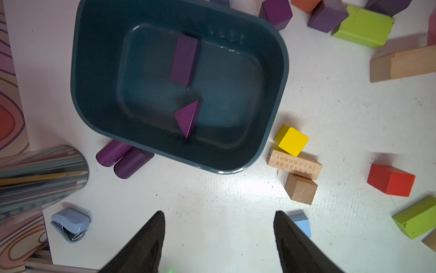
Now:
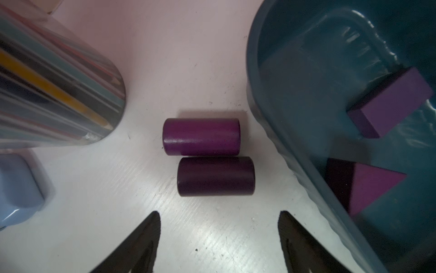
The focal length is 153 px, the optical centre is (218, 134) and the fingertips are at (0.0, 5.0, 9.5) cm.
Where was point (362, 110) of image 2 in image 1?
[169, 79]
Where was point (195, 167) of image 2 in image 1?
[120, 165]
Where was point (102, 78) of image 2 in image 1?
[62, 156]
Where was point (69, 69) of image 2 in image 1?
[43, 166]
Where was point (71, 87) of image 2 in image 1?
[50, 171]
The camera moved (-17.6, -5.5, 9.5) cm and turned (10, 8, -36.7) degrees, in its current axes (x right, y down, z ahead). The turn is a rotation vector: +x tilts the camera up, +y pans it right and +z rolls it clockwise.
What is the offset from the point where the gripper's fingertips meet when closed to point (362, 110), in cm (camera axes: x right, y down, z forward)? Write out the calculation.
Same point in image 1: (169, 79)
Lens distortion: small
Corrected for the turn = (169, 79) rotated by (-10, -8, 36.7) degrees = (184, 81)
Parallax in x = 184 − 362 = -178 px
Pixels from centre = 184 − 218 = -34 px
Depth = (focal length × move right − pixels from centre × move ahead) / parallax = (153 × (-17.6) − (-34) × 9.5) / (-178) = (-2692.8 − (-323)) / (-178) = -2369.8 / (-178) = 13.3 cm
Right of the camera ≈ 12.6 cm
Down from the camera ≈ -1.9 cm
Offset = (right, down, depth) − fingertips = (12.6, -1.9, 13.3) − (0.0, 5.0, 9.5) = (12.6, -6.9, 3.8) cm
Between the fingers? no
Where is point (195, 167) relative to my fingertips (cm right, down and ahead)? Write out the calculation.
Same point in image 1: (120, 165)
Lens distortion: small
Corrected for the turn = (120, 165) rotated by (-10, -8, 36.7) degrees = (78, 115)
Parallax in x = 78 − 195 = -117 px
Pixels from centre = 78 − 218 = -140 px
Depth = (focal length × move right − pixels from centre × move ahead) / parallax = (153 × (-17.6) − (-140) × 9.5) / (-117) = (-2692.8 − (-1330)) / (-117) = -1362.8 / (-117) = 11.6 cm
Right of the camera = (x − centre x) × depth / focal length = (195 − 218) × 11.6 / 153 = -1.7 cm
Down from the camera = (y − centre y) × depth / focal length = (167 − 134) × 11.6 / 153 = 2.5 cm
Offset = (right, down, depth) − fingertips = (-1.7, 2.5, 11.6) − (0.0, 5.0, 9.5) = (-1.7, -2.5, 2.1) cm
Between the fingers? no
